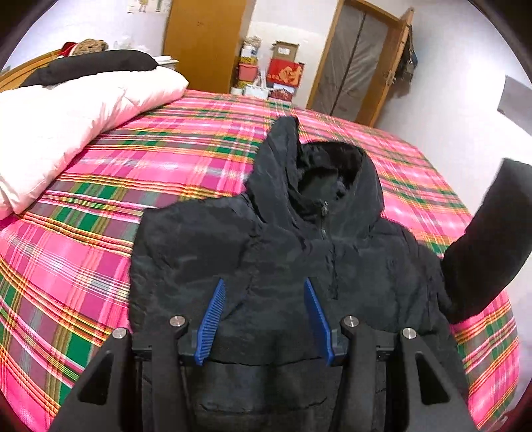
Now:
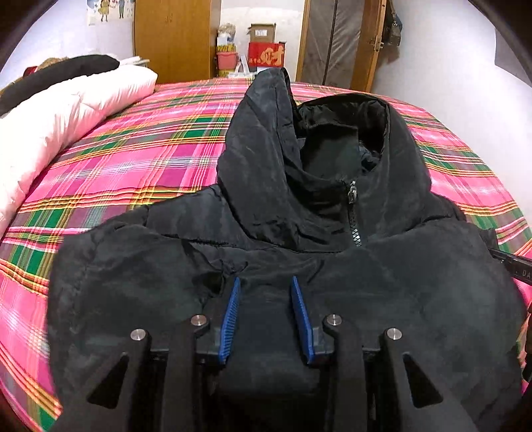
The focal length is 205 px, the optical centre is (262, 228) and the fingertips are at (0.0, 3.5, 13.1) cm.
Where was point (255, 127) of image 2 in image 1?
[272, 161]
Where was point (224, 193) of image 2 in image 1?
[251, 200]
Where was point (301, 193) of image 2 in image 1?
[295, 205]
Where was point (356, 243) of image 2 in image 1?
[323, 238]
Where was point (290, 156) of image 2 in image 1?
[292, 182]
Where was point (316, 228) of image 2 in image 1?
[301, 227]
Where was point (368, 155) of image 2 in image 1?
[341, 188]
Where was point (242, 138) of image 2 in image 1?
[264, 166]
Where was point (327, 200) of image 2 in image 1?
[309, 210]
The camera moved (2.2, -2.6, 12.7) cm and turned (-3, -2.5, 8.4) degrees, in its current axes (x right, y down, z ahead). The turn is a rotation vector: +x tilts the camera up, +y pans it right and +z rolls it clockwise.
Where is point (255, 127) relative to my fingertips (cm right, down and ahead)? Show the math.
Match in image 1: (272, 161)
Lens distortion: too large to triangulate
Depth by eye: about 18.3 cm
Right of the camera: about -0.7 cm
Down from the camera: about -9.9 cm
Offset = (right, down, depth) - fingertips = (-0.7, -9.9, 18.3) - (0.0, 3.5, 13.1) = (-0.7, -13.4, 5.2) cm
Between the fingers? no
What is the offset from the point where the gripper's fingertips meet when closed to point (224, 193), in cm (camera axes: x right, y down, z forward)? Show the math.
Match in image 1: (251, 200)
Lens distortion: small
Without the rotation = (251, 200) rotated by (3, 2.5, -8.4) degrees = (255, 190)
Parallax in x = 255 - 224 = 31 px
Pixels from centre = 255 - 262 = -7 px
Depth = (focal length * move right - pixels from centre * move ahead) / parallax = (205 * 2.2 - (-7) * 12.7) / 31 = (451 - (-88.9)) / 31 = 539.9 / 31 = 17.4 cm
Right of the camera = (x - centre x) * depth / focal length = (224 - 262) * 17.4 / 205 = -3.2 cm
Down from the camera = (y - centre y) * depth / focal length = (193 - 228) * 17.4 / 205 = -3.0 cm
Offset = (right, down, depth) - fingertips = (-3.2, -3.0, 17.4) - (0.0, 3.5, 13.1) = (-3.2, -6.5, 4.3) cm
Between the fingers? no
